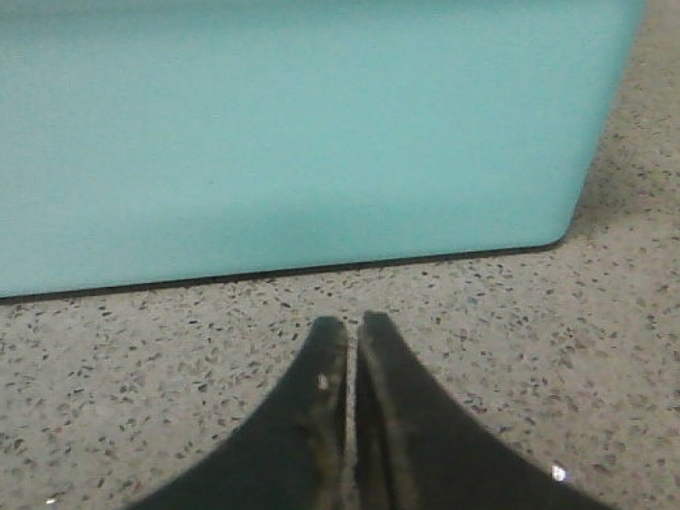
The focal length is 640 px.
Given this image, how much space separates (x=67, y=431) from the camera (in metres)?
0.164

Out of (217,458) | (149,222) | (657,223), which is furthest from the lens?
(657,223)

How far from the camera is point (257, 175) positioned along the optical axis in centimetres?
17.5

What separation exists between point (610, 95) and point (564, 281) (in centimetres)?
5.9

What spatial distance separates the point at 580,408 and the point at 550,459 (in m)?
0.018

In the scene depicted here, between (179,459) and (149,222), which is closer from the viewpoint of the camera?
(179,459)

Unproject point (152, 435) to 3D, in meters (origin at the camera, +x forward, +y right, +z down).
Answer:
(0.163, -0.046, 0.044)

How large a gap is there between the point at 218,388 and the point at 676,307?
13.5 centimetres

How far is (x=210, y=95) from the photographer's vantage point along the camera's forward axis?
0.158 meters

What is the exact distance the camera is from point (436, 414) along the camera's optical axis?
0.081 m

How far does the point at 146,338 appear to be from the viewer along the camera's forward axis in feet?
0.612

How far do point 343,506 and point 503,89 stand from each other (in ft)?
0.439

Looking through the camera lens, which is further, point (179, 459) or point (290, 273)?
point (290, 273)

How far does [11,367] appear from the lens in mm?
179

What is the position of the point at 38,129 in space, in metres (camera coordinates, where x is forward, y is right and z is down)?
(0.158, -0.074, -0.031)

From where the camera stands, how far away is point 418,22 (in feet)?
0.497

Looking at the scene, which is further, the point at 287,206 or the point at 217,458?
the point at 287,206

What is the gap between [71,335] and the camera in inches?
7.39

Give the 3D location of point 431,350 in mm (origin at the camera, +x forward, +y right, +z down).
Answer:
(182, 26, 27)

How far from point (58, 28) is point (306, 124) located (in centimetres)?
6.1

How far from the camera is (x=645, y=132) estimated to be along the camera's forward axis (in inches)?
10.89

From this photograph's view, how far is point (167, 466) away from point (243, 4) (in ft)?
0.356

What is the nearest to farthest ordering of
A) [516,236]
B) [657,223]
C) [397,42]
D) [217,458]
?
[217,458] → [397,42] → [516,236] → [657,223]
